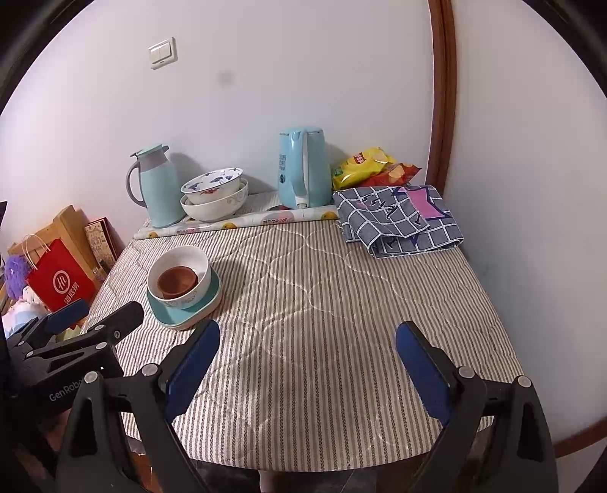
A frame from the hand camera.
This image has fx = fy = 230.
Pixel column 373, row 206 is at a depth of 50.3 centimeters.
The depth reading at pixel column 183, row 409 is 6.8 centimeters.
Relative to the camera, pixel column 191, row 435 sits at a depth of 22.1 centimeters.
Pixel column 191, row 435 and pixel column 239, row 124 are 72.3 centimeters apart.
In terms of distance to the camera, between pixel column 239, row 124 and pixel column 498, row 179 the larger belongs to pixel column 239, row 124.
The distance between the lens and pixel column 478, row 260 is 52.6 centimeters.
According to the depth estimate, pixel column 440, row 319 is 34.0 centimeters from the camera.
